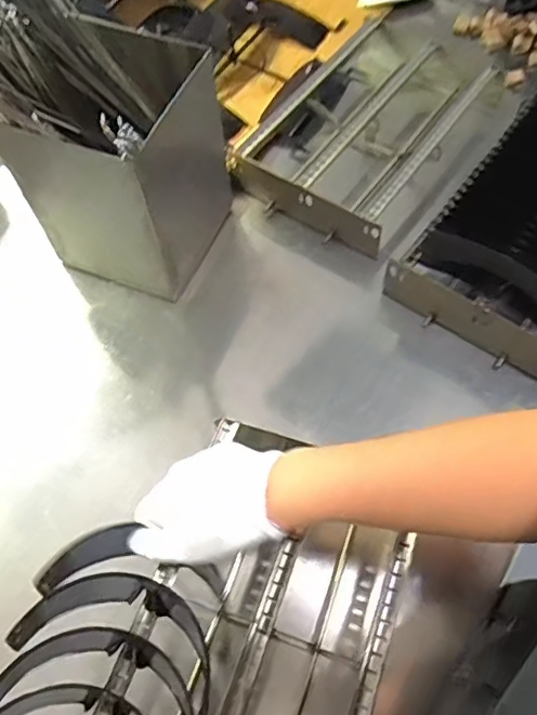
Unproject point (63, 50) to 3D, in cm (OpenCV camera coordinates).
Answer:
(-17.2, -25.8, 53.8)

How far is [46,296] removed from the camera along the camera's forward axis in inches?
28.15

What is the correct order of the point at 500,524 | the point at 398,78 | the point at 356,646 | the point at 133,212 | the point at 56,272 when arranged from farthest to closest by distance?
1. the point at 398,78
2. the point at 56,272
3. the point at 133,212
4. the point at 356,646
5. the point at 500,524

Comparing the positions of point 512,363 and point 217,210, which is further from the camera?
point 217,210

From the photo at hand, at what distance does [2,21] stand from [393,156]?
492mm

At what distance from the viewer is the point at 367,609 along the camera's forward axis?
520 millimetres

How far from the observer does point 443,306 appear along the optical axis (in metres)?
0.64

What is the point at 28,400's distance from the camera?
642 mm

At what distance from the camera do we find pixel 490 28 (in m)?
0.90

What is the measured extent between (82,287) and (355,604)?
17.73 inches

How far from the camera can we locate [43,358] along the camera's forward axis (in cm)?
67.0

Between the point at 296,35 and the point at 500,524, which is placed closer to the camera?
the point at 500,524

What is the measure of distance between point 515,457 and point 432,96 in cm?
65.4

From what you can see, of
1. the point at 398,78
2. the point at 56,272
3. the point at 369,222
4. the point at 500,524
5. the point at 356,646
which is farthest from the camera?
the point at 398,78

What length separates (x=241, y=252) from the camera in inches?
29.01

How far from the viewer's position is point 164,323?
681 millimetres

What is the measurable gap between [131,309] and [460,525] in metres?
0.43

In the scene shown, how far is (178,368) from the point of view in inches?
26.06

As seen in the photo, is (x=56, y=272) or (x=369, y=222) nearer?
(x=369, y=222)

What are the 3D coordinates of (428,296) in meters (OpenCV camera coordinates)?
(0.167, -0.062, 0.639)

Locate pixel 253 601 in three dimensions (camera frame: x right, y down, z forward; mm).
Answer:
(-13, 215, 526)

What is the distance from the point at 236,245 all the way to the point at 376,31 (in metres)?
0.37

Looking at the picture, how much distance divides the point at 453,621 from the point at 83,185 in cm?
60.3
